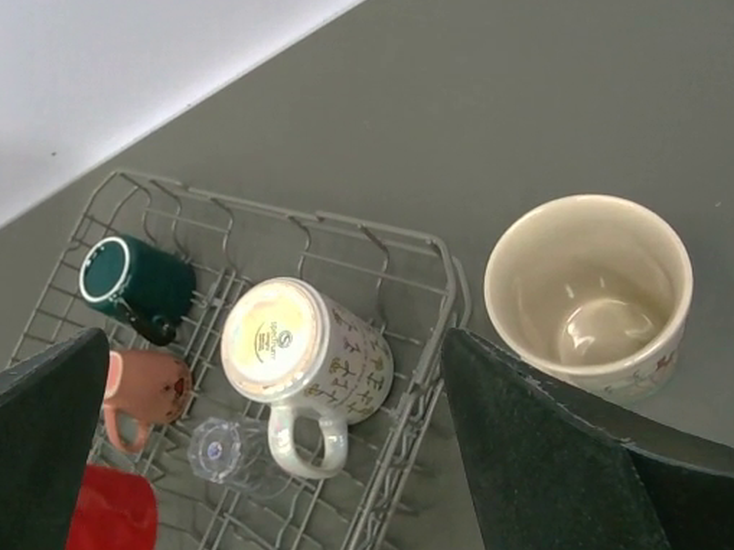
Q1. Suppose the camera were aimed squarely at the salmon mug at (146, 396). Which way, right or left, should it pan to center the plain cream mug at (589, 290)? Return JSON.
A1. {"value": "right"}

Q2. In a Cartesian frame with y pointing up over the image, would subtracting the y of the dark teal mug at (137, 280) from the y of the salmon mug at (146, 396) give a positive or negative number? Return JSON.
A2. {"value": "negative"}

Q3. On the horizontal interval spanning the centers of the dark teal mug at (137, 280) and the plain cream mug at (589, 290), which end, left or right, is the dark teal mug at (137, 280) at? Return JSON.
A3. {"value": "left"}

Q4. Does hugging the left side of the frame give more or less clearance from the salmon mug at (146, 396) than hugging the right side? Return JSON.
A4. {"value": "less"}

Q5. Should the photographer's focus distance for the dark teal mug at (137, 280) be set farther or nearer compared with that for the plain cream mug at (589, 290)? Return JSON.
A5. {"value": "farther"}

Q6. A robot must reject the incorrect claim about distance to the camera. Which does it reject: the plain cream mug at (589, 290) is nearer or the dark teal mug at (137, 280) is nearer? Return JSON.
A6. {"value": "the dark teal mug is nearer"}

